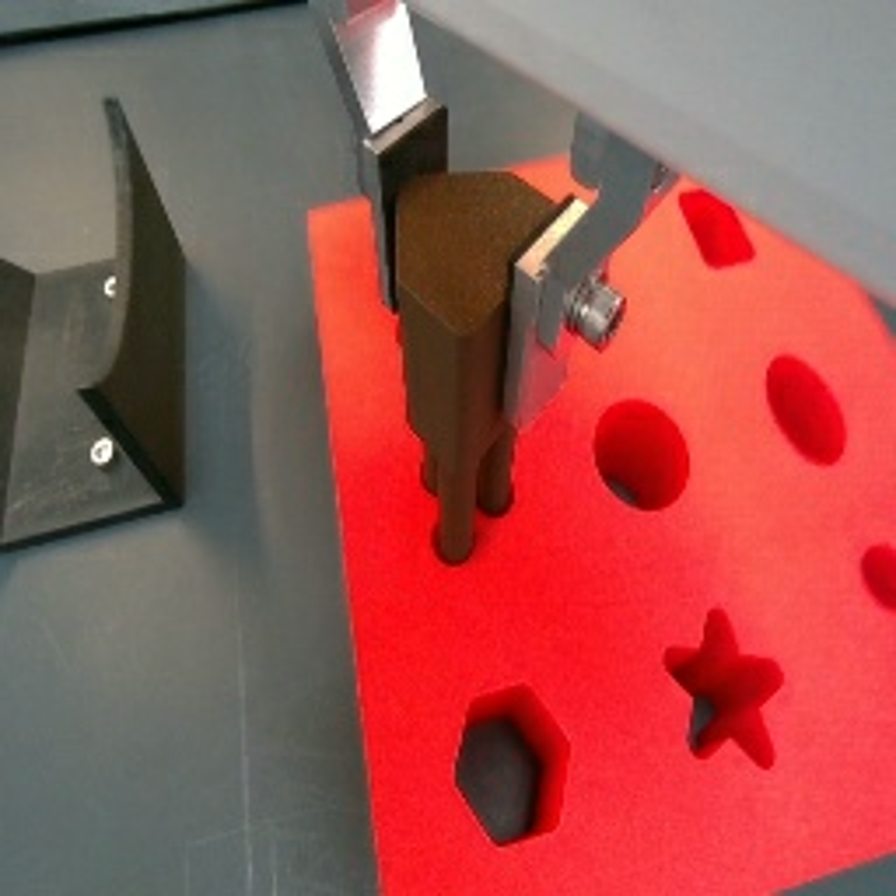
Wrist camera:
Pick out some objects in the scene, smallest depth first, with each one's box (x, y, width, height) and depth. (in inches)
red shape sorter board: [312, 182, 584, 714]; 7.2 in
black plastic bracket: [0, 98, 186, 452]; 10.6 in

